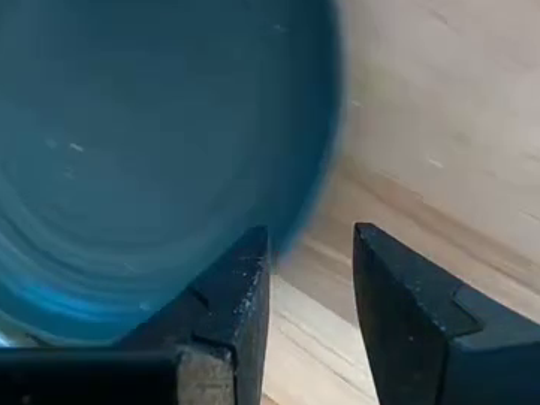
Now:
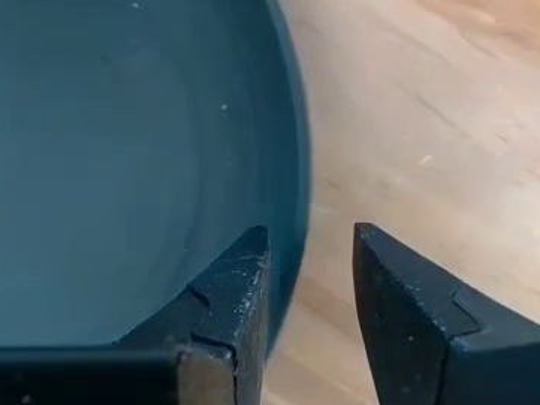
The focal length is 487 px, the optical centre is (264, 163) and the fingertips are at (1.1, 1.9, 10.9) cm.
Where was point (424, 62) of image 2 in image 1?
out of view
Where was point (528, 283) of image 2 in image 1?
[518, 149]
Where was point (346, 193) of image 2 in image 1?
[373, 90]
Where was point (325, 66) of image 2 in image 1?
out of view
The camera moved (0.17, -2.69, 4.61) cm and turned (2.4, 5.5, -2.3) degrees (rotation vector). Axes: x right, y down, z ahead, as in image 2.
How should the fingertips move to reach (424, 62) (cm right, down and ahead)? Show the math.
In image 1: out of view, so can't triangulate
Depth by eye ≈ 13.1 cm
Right of the camera = (x - centre x) * depth / focal length = (424 - 264) * 13.1 / 487 = 4.3 cm
Down from the camera = (y - centre y) * depth / focal length = (62 - 163) * 13.1 / 487 = -2.7 cm
From the fingertips = (right, down, depth) - fingertips = (4.3, -2.7, 13.1) - (1.1, 1.9, 10.9) = (3.2, -4.6, 2.2) cm
Between the fingers? no
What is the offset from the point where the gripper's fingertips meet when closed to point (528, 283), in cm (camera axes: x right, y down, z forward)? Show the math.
In image 1: (518, 149)
Lens distortion: small
Corrected for the turn = (518, 149) rotated by (-2.4, -5.5, 2.3) degrees = (461, 178)
Parallax in y = 178 - 283 = -105 px
Pixels from centre = 178 - 163 = 15 px
Depth = (focal length * move down - pixels from centre * move ahead) / parallax = (487 * (-2.69) - 15 * 4.61) / (-105) = (-1310.03 - 69.15) / (-105) = -1379.18 / (-105) = 13.1 cm
Right of the camera = (x - centre x) * depth / focal length = (528 - 264) * 13.1 / 487 = 7.1 cm
Down from the camera = (y - centre y) * depth / focal length = (283 - 163) * 13.1 / 487 = 3.2 cm
From the fingertips = (right, down, depth) - fingertips = (7.1, 3.2, 13.1) - (1.1, 1.9, 10.9) = (6.0, 1.3, 2.2) cm
Between the fingers? no
